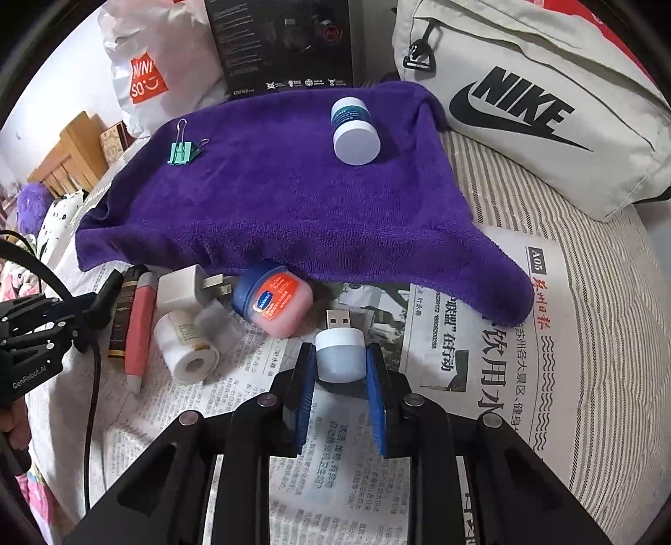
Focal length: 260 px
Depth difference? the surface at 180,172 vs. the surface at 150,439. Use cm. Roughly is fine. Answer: 12 cm
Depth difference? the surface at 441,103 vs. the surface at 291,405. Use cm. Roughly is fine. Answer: 13 cm
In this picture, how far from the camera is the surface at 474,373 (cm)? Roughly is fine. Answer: 12 cm
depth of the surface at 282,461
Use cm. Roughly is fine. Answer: 10 cm
